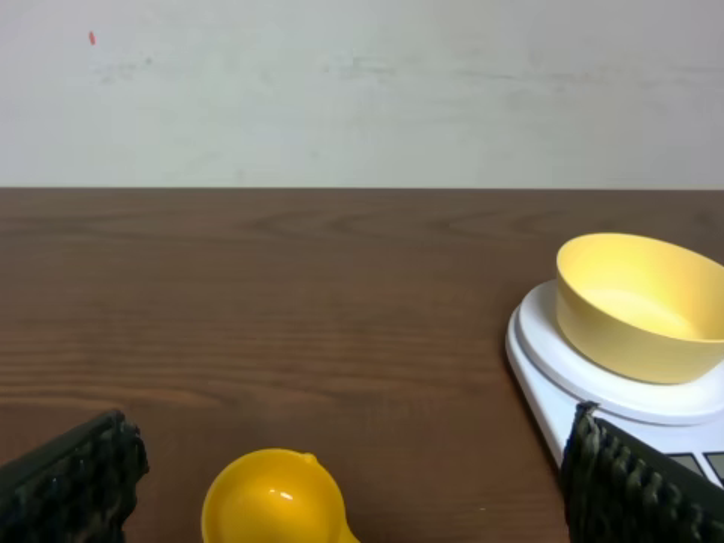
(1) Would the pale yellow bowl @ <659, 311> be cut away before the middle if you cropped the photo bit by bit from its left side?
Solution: no
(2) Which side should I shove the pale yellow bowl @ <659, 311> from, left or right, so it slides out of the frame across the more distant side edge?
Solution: right
